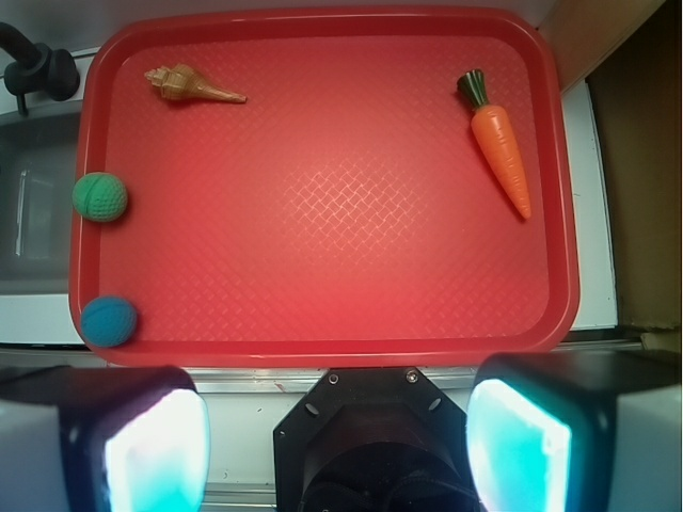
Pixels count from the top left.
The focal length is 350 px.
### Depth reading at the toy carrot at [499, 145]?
29.4 centimeters.

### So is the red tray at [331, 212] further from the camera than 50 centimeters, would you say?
No.

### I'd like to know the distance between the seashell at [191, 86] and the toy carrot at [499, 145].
28.0 centimeters.

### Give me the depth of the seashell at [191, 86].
31.5 centimeters.

